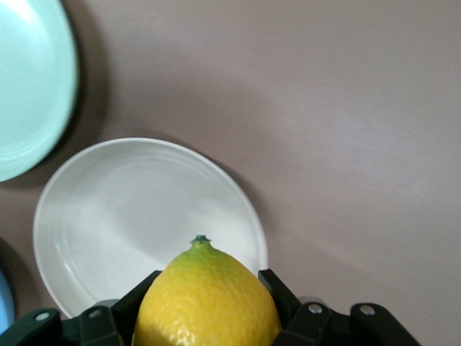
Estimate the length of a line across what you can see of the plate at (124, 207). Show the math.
True size ≈ 19.6 cm
Opposite edges: (34, 241), (243, 193)
Size in pixels = √((243 - 34)² + (241 - 193)²) = 214 px
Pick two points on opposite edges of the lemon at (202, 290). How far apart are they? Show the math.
True size ≈ 5.0 cm
Opposite edges: (148, 290), (267, 290)
Size in pixels = 267 - 148 = 119 px
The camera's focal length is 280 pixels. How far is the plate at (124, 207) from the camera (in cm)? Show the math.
Distance from the camera = focal length × true size / size in pixels = 280 × 19.6 / 214 = 25.6 cm
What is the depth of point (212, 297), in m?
0.102
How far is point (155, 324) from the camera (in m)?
0.099
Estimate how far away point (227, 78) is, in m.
0.229
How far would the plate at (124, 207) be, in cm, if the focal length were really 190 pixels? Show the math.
Distance from the camera = focal length × true size / size in pixels = 190 × 19.6 / 214 = 17.4 cm
